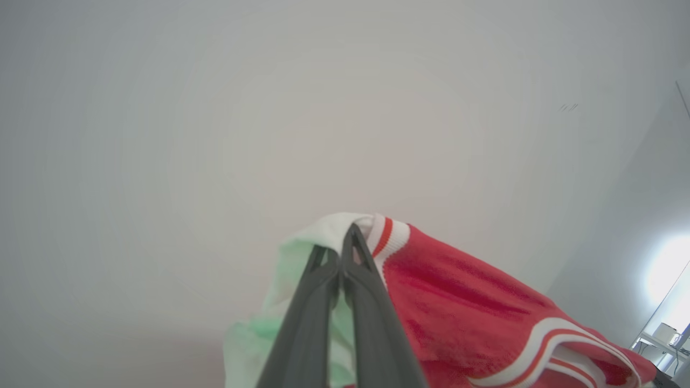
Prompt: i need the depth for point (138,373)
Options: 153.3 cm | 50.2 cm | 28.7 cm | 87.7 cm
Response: 28.7 cm

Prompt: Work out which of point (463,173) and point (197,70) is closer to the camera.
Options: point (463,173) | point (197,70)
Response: point (197,70)

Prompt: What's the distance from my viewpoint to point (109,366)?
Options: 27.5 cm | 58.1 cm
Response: 27.5 cm

